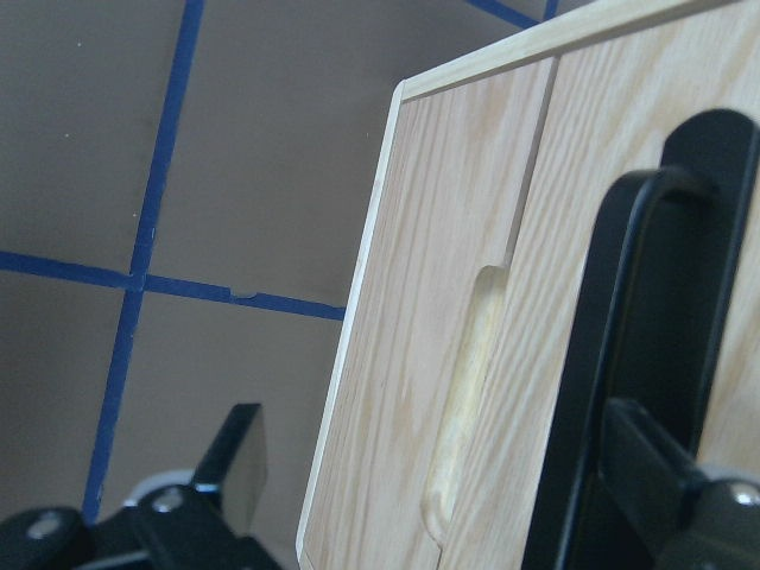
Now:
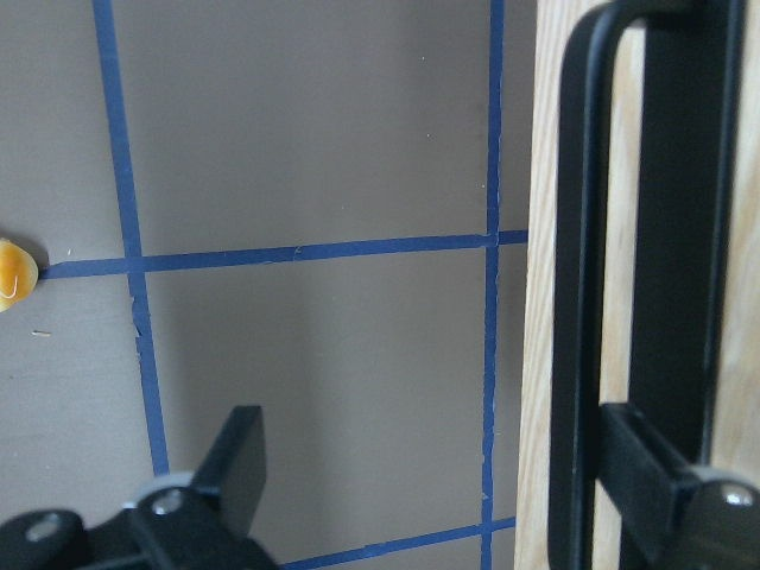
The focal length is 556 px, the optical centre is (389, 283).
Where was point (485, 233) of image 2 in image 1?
[126, 272]
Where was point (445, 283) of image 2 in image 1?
[58, 321]
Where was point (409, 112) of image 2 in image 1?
[47, 101]
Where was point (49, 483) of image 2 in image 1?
out of view
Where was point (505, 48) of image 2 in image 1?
[194, 68]
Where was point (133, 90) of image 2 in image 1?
out of view
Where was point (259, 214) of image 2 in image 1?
out of view
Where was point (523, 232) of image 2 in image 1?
[180, 283]
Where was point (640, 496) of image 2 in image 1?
on the gripper
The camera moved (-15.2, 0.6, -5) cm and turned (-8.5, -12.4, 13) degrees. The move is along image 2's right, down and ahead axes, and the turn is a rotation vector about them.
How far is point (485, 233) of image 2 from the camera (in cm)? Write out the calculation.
Same point in image 1: (126, 272)
Lens distortion: small
Corrected for the turn = (126, 272) rotated by (8.5, 12.4, -13) degrees = (254, 236)
Shift in x = 254 - 485 = -231 px
Pixels from centre = 254 - 389 = -135 px
Depth = (focal length × move right - pixels from centre × move ahead) / shift = (556 × (-15.2) - (-135) × (-5)) / (-231) = (-8451.2 - 675) / (-231) = -9126.2 / (-231) = 39.5 cm
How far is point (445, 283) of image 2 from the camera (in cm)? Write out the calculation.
Same point in image 1: (58, 321)
Lens distortion: small
Corrected for the turn = (58, 321) rotated by (8.5, 12.4, -13) degrees = (211, 293)
Shift in x = 211 - 445 = -234 px
Pixels from centre = 211 - 389 = -178 px
Depth = (focal length × move right - pixels from centre × move ahead) / shift = (556 × (-15.2) - (-178) × (-5)) / (-234) = (-8451.2 - 890) / (-234) = -9341.2 / (-234) = 39.9 cm
